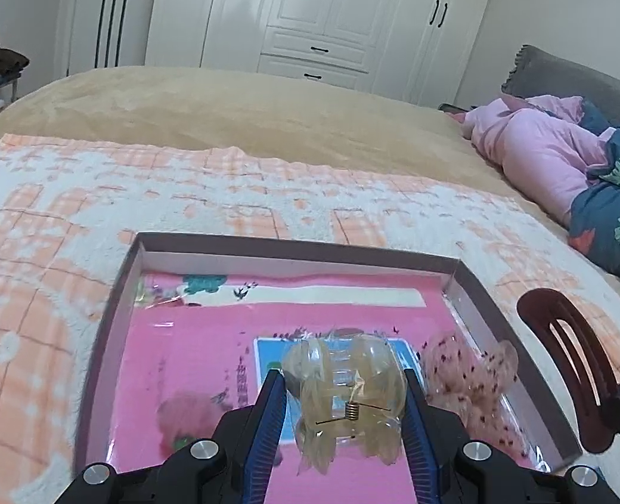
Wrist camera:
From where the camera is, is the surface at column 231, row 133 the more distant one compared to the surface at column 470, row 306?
yes
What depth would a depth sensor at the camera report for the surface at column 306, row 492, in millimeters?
The camera is 168 millimeters from the surface at column 306, row 492.
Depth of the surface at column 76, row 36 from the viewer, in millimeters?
Close to 2184 millimeters.
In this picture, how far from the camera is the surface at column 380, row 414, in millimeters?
Roughly 93 millimeters from the viewpoint.
